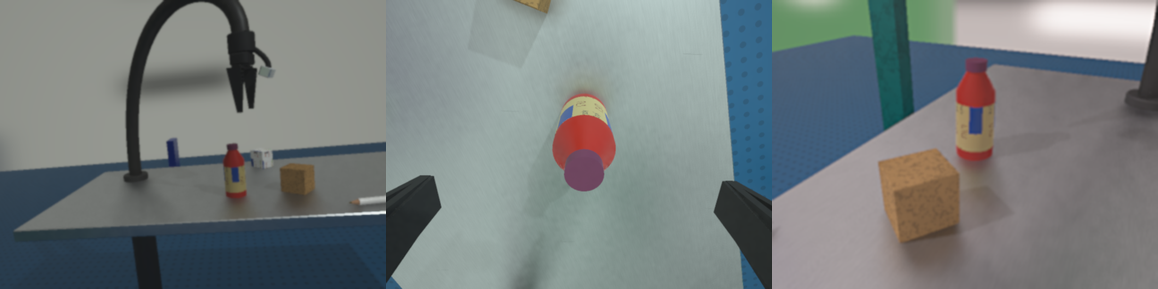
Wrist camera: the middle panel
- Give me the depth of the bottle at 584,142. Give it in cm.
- ~20.4 cm
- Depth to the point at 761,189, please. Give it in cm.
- ~124.8 cm
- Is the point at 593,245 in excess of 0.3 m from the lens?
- yes
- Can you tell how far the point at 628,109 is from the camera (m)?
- ~0.315 m
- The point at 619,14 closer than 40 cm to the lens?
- yes
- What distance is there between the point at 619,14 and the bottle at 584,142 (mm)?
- ~158 mm
